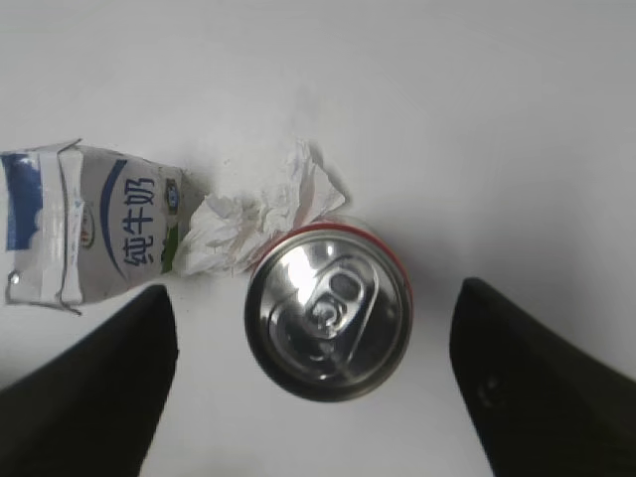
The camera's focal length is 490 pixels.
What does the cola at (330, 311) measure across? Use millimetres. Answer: Best guess: 54mm.
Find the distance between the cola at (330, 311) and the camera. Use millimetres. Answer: Looks like 154mm.
